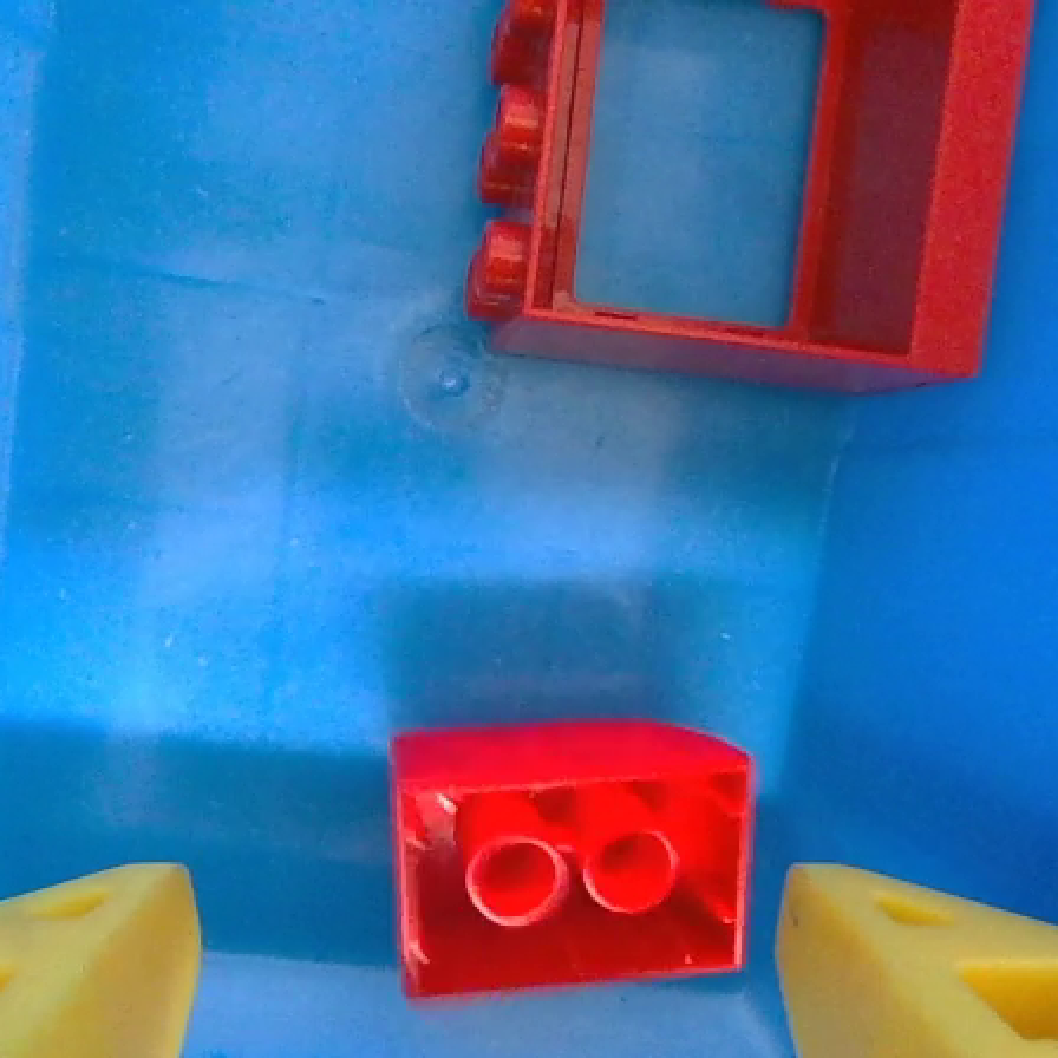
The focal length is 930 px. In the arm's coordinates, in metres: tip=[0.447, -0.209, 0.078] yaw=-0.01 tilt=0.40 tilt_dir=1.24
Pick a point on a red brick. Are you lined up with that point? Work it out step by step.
Red brick: pixel (572, 856)
Going straight down, the gripper lands at: (459, 824)
Offset right in the picture ≈ 0.015 m
Offset up in the picture ≈ -0.006 m
Picture right, in the arm's axes = (cos(yaw), sin(yaw)) = (cos(-0.01), sin(-0.01)) = (1.000, -0.010)
Picture up, in the arm's axes = (-sin(yaw), cos(yaw)) = (0.010, 1.000)
Move = offset right × picture right + offset up × picture up = 0.015 × (1.000, -0.010) + (-0.006) × (0.010, 1.000) = (0.015, -0.006) m
Target = tip + move = (0.447, -0.209) + (0.015, -0.006) = (0.462, -0.215) m
Distance to move = √(0.015² + (-0.006)²) = 0.016 m
Lined up (within 0.02 m)? 0.016 < 0.02, so yes
